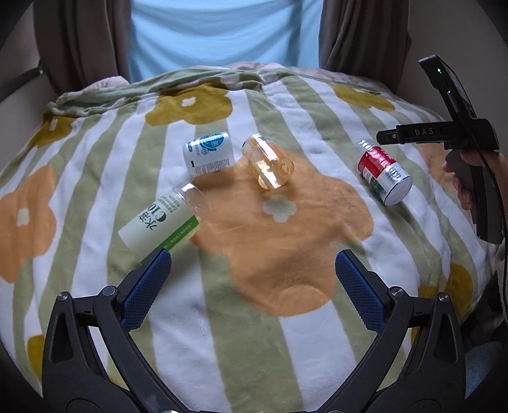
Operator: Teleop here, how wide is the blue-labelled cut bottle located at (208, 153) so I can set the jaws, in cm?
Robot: ~7.6 centimetres
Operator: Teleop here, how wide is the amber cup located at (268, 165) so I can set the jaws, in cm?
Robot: ~5.0 centimetres
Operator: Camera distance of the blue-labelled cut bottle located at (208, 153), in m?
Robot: ~0.288 metres
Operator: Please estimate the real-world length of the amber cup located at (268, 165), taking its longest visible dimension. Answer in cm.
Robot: ~9.5 centimetres
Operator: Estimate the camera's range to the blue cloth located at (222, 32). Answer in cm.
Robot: ~76.3 centimetres
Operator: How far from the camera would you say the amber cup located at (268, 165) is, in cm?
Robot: ~29.9 centimetres
